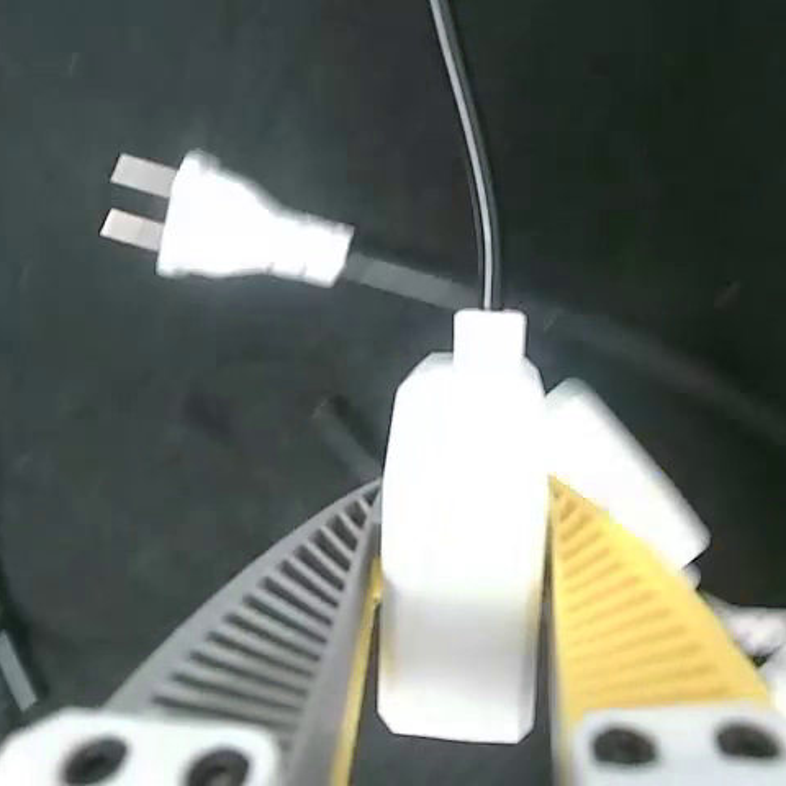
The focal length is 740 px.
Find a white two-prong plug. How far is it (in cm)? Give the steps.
Position in the image: (234, 241)
Edge pixels: (110, 210), (340, 223)
Span in pixels = sqrt((340 - 110)**2 + (223 - 210)**2) = 230 px
Physical span ~ 5.3 cm
Distance from the camera = focal length * physical span / span in pixels = 740 * 5.3 / 230 = 17.1 cm
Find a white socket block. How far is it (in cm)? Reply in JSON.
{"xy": [459, 542], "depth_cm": 11.5}
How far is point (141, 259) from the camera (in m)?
0.174
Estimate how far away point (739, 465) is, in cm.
18.2
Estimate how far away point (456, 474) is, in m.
0.115
